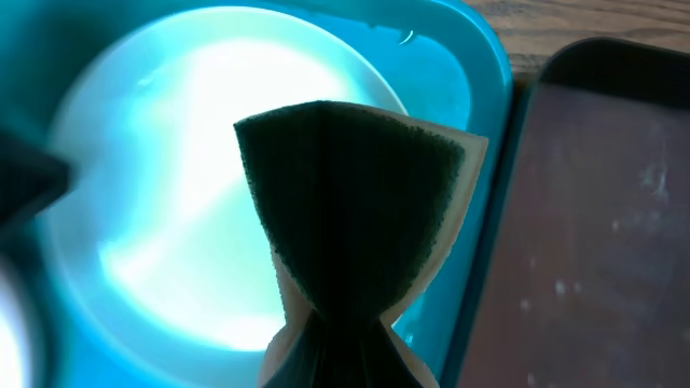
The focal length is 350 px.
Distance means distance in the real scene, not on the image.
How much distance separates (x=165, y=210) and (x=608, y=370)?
0.819ft

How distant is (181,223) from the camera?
0.601 ft

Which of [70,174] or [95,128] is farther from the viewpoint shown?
[95,128]

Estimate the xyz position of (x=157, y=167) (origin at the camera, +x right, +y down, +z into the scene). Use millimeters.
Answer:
(-96, -13, 182)

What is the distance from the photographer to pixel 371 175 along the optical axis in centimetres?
7.5

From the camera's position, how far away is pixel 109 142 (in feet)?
0.59

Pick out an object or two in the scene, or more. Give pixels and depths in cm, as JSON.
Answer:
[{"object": "folded sponge", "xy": [356, 205], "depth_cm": 7.6}]

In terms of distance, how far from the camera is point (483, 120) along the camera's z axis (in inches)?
6.69

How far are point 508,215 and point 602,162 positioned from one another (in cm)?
5.4

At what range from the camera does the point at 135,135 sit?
0.18 m

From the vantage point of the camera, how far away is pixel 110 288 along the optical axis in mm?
187

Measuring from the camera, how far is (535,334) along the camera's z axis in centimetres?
18.3

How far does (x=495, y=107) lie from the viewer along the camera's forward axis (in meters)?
0.17

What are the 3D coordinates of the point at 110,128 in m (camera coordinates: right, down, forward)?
(-0.121, -0.033, 0.181)

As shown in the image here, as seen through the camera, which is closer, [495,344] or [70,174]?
[70,174]

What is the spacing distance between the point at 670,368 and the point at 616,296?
48 mm

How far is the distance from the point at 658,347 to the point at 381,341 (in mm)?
201
